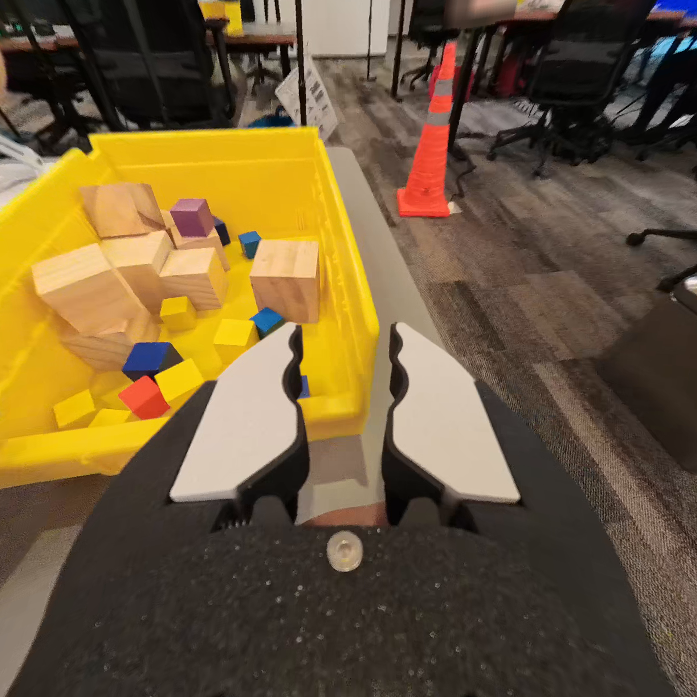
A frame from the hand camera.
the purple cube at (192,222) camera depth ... 10.5 inches
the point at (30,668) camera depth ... 1.6 inches
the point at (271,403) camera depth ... 3.3 inches
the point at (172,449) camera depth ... 2.8 inches
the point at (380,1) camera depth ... 179.5 inches
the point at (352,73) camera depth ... 172.6 inches
